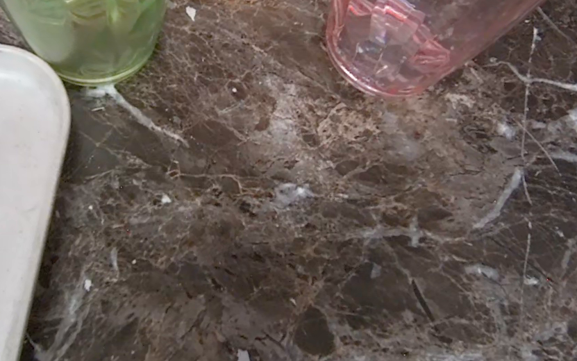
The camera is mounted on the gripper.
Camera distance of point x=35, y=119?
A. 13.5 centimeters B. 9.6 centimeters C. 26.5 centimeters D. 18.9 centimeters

D

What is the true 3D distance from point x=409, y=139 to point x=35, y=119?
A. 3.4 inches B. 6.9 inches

B

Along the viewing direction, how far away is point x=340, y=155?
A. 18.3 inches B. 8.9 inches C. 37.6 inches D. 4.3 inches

B

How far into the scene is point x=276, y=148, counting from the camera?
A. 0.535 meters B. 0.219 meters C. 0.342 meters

B

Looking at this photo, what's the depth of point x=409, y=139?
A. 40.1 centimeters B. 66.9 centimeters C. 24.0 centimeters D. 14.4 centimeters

C

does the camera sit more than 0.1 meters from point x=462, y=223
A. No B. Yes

B

